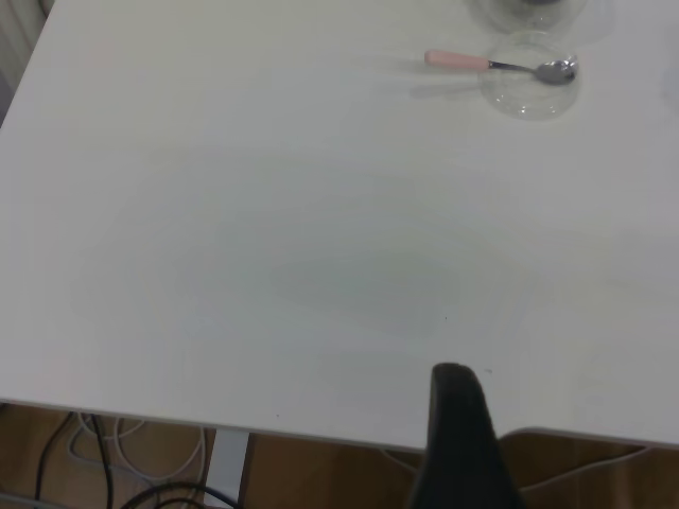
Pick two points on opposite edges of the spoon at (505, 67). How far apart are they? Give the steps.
True size: about 13.3 cm
Edges: (428, 63), (577, 71)
Size in the image = sqrt((577 - 428)^2 + (71 - 63)^2) = 149 px
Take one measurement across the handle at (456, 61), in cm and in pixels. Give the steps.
True size: about 5.8 cm
Edges: (424, 56), (488, 66)
Size in the image = sqrt((488 - 424)^2 + (66 - 56)^2) = 65 px
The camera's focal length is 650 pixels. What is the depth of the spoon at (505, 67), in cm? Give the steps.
Distance from the camera = focal length * true size / size in the image = 650 * 13.3 / 149 = 58.0 cm
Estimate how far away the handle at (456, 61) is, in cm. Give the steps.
Distance from the camera = focal length * true size / size in the image = 650 * 5.8 / 65 = 58.0 cm
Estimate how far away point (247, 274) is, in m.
0.499
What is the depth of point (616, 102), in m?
0.582
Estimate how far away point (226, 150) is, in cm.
54.7
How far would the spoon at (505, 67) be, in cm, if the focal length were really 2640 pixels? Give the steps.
Distance from the camera = focal length * true size / size in the image = 2640 * 13.3 / 149 = 235.7 cm
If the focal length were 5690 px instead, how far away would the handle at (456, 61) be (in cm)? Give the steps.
Distance from the camera = focal length * true size / size in the image = 5690 * 5.8 / 65 = 507.7 cm
